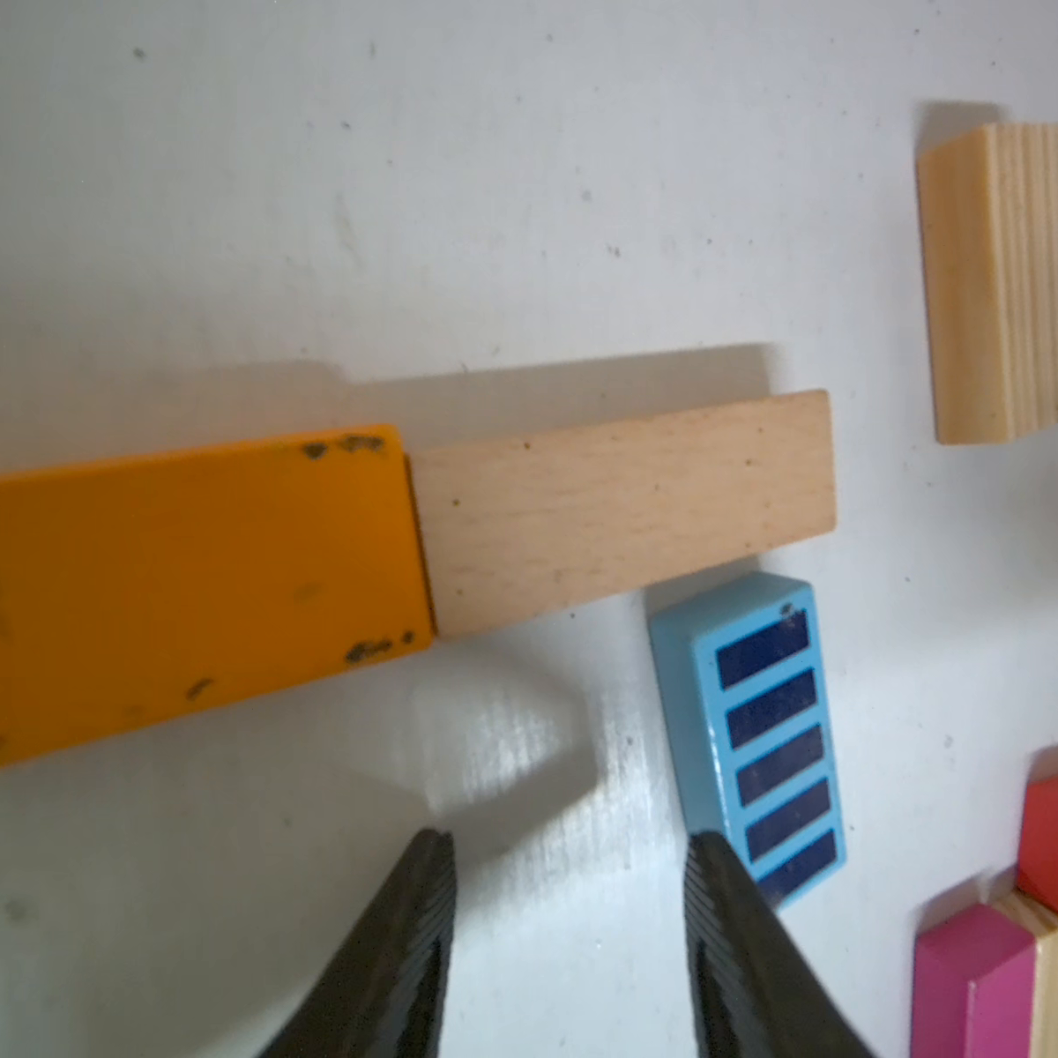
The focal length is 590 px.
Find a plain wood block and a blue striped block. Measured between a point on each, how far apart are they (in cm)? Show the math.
Plain wood block: pixel (628, 509), depth ≈ 9.0 cm
Blue striped block: pixel (745, 733), depth ≈ 10.5 cm
Difference in the image plane ≈ 4.3 cm
Depth difference = 10.5 − 9.0 = 1.5 cm
Distance = √(difference in the image plane² + depth difference²) = √(4.3² + 1.5²) = 4.6 cm
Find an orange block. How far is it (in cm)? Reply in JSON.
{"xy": [95, 606], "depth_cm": 6.5}
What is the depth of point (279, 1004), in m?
0.087
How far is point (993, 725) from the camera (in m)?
0.156
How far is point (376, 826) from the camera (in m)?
0.091
